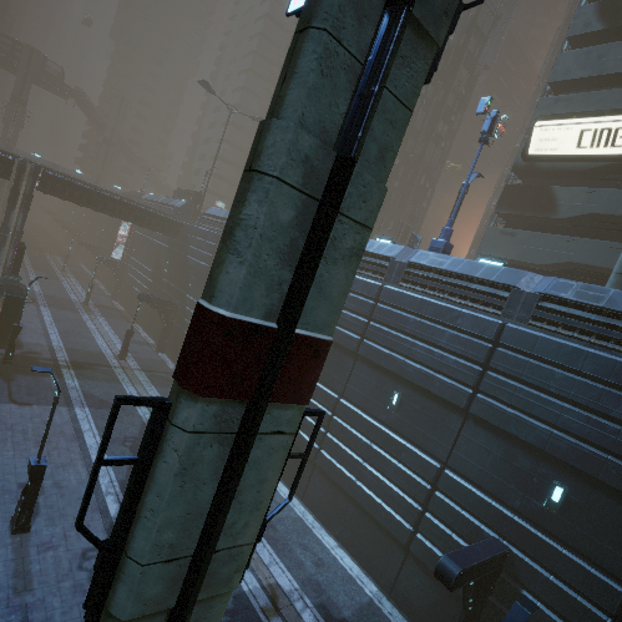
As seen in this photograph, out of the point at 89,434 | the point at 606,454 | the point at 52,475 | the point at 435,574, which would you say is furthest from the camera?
the point at 89,434

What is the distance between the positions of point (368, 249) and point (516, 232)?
12258 mm

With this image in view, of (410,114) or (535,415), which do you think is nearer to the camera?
(410,114)

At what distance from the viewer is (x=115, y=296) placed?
4888cm

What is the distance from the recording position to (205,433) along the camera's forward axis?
5242mm

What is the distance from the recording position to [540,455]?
1351cm

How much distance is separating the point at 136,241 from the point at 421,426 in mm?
43693

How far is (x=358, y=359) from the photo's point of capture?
19.8 meters

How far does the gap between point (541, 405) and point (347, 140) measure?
12.2m

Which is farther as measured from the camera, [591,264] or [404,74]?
[591,264]

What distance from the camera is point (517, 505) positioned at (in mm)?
13644

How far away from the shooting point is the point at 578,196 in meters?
25.1

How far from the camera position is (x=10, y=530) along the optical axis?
40.6 feet

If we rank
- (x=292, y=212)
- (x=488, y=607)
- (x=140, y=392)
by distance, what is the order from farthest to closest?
(x=140, y=392)
(x=488, y=607)
(x=292, y=212)

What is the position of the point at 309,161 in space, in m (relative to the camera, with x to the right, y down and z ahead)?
(-0.03, -1.87, 5.06)

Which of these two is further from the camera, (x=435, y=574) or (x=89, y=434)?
(x=89, y=434)

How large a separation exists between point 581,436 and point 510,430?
2.05m

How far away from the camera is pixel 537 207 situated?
26673 millimetres

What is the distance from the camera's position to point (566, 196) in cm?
2560

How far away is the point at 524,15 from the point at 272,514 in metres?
108

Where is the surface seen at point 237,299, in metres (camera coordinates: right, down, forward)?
(-0.94, -0.14, 4.97)

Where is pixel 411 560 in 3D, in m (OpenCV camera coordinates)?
(3.94, 9.86, 15.76)

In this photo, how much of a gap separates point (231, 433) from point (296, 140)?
3.95 m
